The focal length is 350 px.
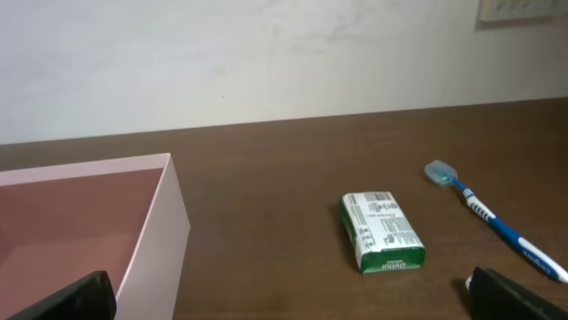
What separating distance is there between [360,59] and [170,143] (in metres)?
0.344

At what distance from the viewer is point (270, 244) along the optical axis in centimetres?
35.6

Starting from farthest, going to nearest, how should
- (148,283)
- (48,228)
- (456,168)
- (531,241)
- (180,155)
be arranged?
(180,155)
(456,168)
(48,228)
(531,241)
(148,283)

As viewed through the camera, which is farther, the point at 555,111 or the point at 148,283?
the point at 555,111

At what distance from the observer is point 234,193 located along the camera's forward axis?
1.443 ft

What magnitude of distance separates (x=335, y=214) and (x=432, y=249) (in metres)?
0.104

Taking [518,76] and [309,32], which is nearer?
[309,32]

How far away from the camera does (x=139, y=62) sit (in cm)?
57.3

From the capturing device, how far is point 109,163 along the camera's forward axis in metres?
0.340

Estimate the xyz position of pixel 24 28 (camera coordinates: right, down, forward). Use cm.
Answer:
(-40.1, -20.2, 54.0)

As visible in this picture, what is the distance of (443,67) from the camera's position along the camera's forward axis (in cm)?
60.2

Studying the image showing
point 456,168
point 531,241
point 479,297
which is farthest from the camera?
point 456,168

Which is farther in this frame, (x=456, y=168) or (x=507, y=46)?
(x=507, y=46)

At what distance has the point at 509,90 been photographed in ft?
2.058

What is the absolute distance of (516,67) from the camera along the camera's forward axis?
60.7cm

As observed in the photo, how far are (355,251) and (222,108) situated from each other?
386 mm

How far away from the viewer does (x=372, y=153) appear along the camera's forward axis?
19.83 inches

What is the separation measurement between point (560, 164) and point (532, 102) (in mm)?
231

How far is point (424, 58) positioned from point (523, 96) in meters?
0.208

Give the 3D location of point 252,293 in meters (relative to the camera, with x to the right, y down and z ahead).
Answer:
(-0.027, 0.115, 0.304)

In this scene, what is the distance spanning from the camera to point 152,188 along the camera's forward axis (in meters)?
0.353

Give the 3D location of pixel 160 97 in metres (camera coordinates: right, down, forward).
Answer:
(-0.210, -0.106, 0.603)

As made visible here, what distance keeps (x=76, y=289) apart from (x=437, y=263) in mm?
307
